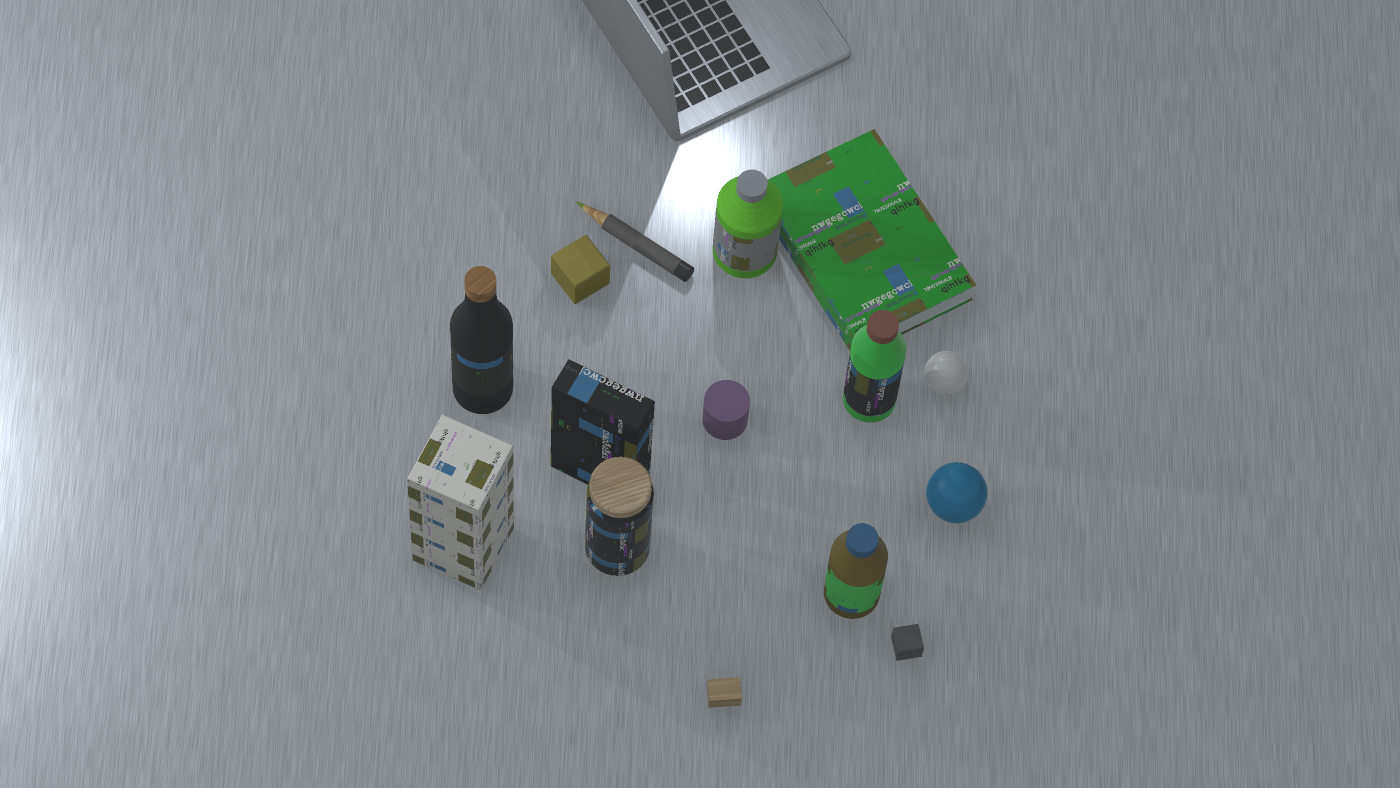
point (5, 354) range from camera (meters):
3.83
the ball at (956, 492) depth (from camera) (meters):
3.74
the marker at (640, 243) depth from viewpoint (meters):
3.89
